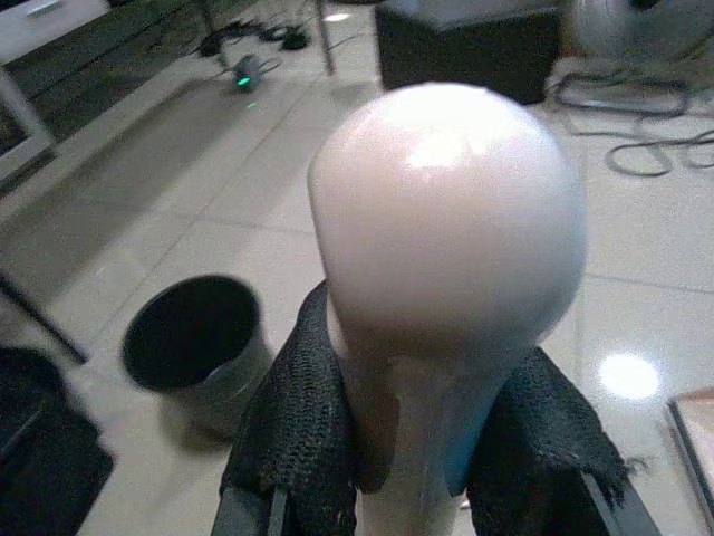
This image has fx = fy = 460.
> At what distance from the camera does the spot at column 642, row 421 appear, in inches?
About 30.9 in.
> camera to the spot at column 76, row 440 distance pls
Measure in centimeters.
About 79.5 cm.
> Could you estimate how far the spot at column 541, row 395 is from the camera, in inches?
About 2.6 in.
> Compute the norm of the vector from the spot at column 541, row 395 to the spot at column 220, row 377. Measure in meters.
About 0.692 m.
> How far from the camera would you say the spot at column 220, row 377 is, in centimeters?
About 69.6 cm.
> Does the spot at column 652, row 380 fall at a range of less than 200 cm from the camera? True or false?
True.
